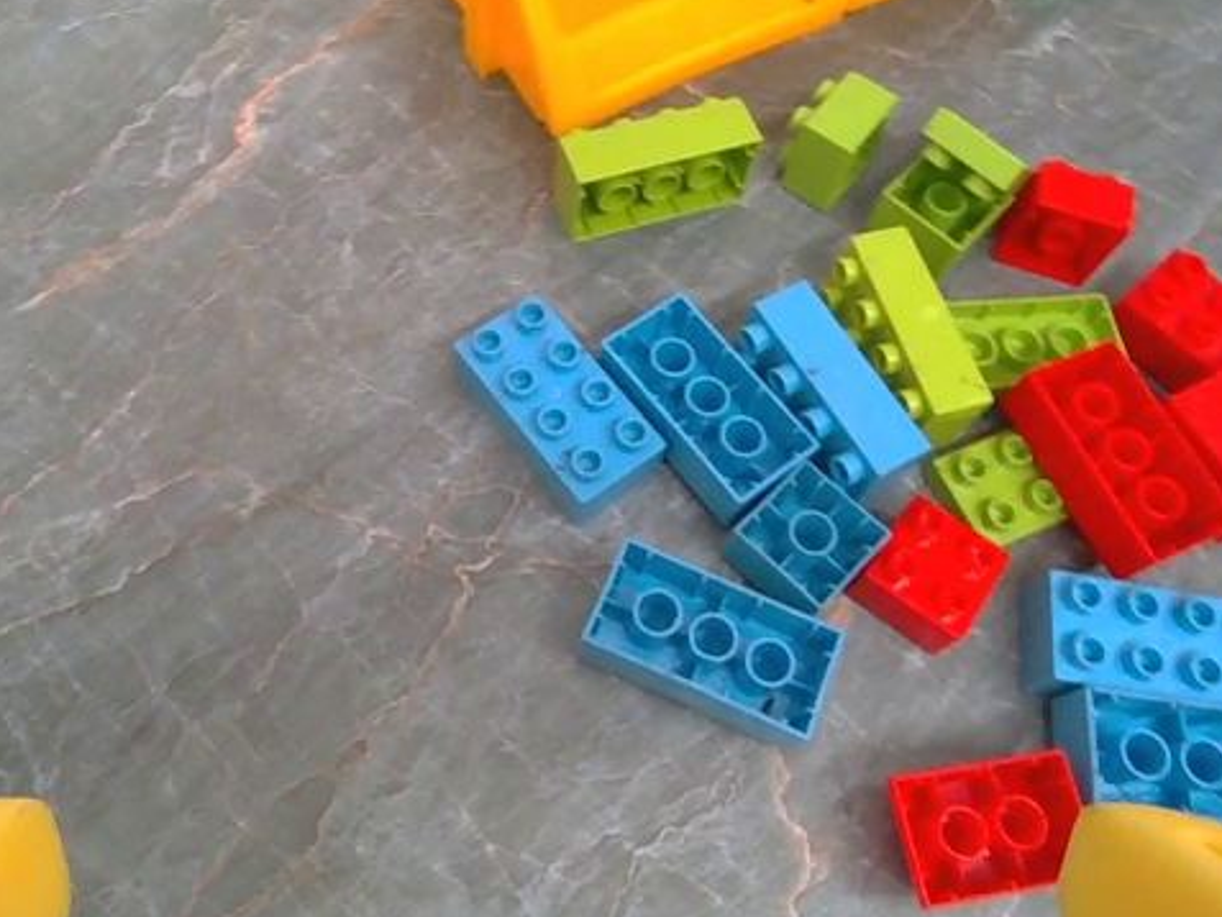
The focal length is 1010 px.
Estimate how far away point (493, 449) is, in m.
0.309
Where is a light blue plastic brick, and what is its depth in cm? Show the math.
Pixel: (672, 628)
Opposite edges: (601, 597), (826, 695)
Apparent size = √((826 - 601)² + (695 - 597)²) = 245 px
Physical size ≈ 6.4 cm
Distance = focal length · physical size / apparent size = 1010 · 6.4 / 245 = 26.4 cm
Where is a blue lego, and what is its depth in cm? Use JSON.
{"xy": [1213, 762], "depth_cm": 26.4}
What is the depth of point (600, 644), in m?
0.268
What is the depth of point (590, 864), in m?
0.264
